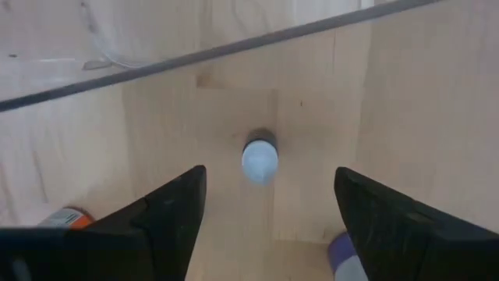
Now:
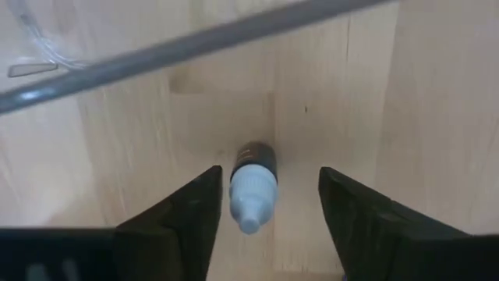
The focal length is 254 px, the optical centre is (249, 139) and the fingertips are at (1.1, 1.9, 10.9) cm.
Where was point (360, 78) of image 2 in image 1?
[342, 79]
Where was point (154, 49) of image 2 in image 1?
[185, 56]
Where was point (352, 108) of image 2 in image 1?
[336, 103]
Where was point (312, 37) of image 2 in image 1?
[306, 46]
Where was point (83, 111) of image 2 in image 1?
[126, 102]
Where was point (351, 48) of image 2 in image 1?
[335, 55]
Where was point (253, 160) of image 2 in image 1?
[259, 140]
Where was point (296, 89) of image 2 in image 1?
[294, 87]
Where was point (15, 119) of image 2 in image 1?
[72, 106]
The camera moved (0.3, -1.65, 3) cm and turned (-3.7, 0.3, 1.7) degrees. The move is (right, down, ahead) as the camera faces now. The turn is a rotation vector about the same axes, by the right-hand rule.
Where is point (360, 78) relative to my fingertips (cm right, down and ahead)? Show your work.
Match in image 1: (342, 79)
Lens distortion: small
Without the rotation = (342, 79) rotated by (3.7, -0.3, -1.7) degrees = (340, 59)
Parallax in x = 340 − 360 = -20 px
Pixels from centre = 340 − 249 = 91 px
Depth = (focal length × move right − pixels from centre × move ahead) ÷ parallax = (254 × 0.3 − 91 × 3) ÷ (-20) = (76.2 − 273) ÷ (-20) = -196.8 ÷ (-20) = 9.8 cm
Right of the camera = (x − centre x) × depth ÷ focal length = (360 − 249) × 9.8 ÷ 254 = 4.3 cm
Down from the camera = (y − centre y) × depth ÷ focal length = (78 − 139) × 9.8 ÷ 254 = -2.4 cm
Offset = (right, down, depth) − fingertips = (4.3, -2.4, 9.8) − (1.1, 1.9, 10.9) = (3.2, -4.3, -1.1) cm
Between the fingers? no
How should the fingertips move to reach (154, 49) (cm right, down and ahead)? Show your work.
Match in image 1: (185, 56)
Lens distortion: small
Without the rotation = (185, 56) rotated by (3.7, -0.3, -1.7) degrees = (179, 39)
Parallax in x = 179 − 154 = 25 px
Pixels from centre = 179 − 249 = -70 px
Depth = (focal length × move right − pixels from centre × move ahead) ÷ parallax = (254 × 0.3 − (-70) × 3) ÷ 25 = (76.2 − (-210)) ÷ 25 = 286.2 ÷ 25 = 11.4 cm
Right of the camera = (x − centre x) × depth ÷ focal length = (154 − 249) × 11.4 ÷ 254 = -4.3 cm
Down from the camera = (y − centre y) × depth ÷ focal length = (49 − 139) × 11.4 ÷ 254 = -4.0 cm
Offset = (right, down, depth) − fingertips = (-4.3, -4.0, 11.4) − (1.1, 1.9, 10.9) = (-5.4, -5.9, 0.5) cm
Between the fingers? no
